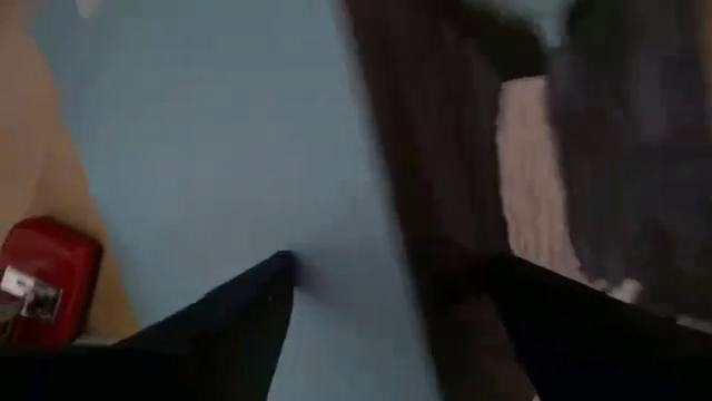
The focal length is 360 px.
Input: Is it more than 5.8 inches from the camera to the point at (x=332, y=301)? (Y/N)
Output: N
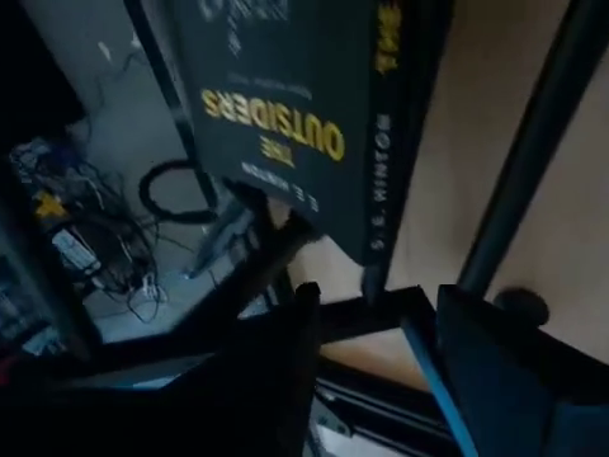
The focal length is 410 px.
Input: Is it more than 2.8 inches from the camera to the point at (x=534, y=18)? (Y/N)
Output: Y
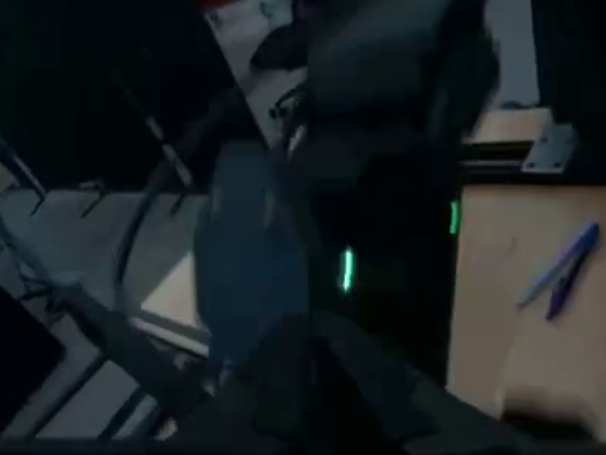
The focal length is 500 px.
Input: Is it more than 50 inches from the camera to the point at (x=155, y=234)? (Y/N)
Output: Y
